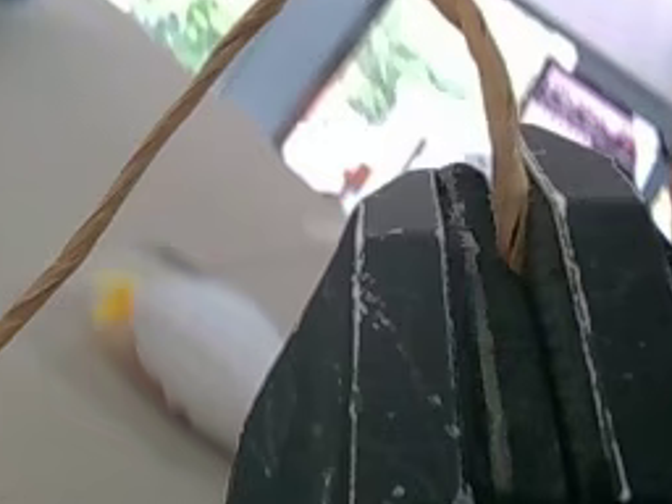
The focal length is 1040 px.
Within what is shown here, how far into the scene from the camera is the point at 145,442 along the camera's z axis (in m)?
0.44

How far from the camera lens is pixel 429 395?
64 mm

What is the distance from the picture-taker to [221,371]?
45.7 cm

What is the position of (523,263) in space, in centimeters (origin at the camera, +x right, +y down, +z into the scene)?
(1.3, 0.1, 7.4)

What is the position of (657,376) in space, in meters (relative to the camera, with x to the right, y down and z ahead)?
(0.019, 0.007, 0.064)

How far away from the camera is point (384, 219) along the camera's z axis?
8.3 centimetres

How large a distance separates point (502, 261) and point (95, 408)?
387mm

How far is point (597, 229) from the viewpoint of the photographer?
7.3cm

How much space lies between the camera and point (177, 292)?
0.47 meters

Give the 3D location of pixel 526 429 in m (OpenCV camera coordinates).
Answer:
(0.011, 0.010, 0.063)

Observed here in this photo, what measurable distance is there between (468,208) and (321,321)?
0.056ft

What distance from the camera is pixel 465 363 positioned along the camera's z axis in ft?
0.22

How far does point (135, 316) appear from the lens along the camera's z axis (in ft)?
1.53

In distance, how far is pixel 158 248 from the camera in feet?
1.94
